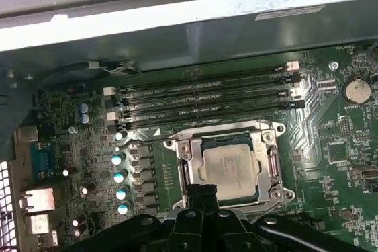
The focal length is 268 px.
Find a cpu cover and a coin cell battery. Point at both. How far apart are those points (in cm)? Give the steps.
Cpu cover: pixel (269, 164), depth ≈ 21.6 cm
Coin cell battery: pixel (357, 91), depth ≈ 21.5 cm
Offset across the image ≈ 9.3 cm
Depth offset = 21.6 - 21.5 = 0.1 cm
Distance = sqrt(offset across the image^2 + depth offset^2) = sqrt(9.3^2 + 0.1^2) = 9.3 cm
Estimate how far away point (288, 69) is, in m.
0.209
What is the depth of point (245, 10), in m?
0.079
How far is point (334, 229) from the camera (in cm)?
21.9
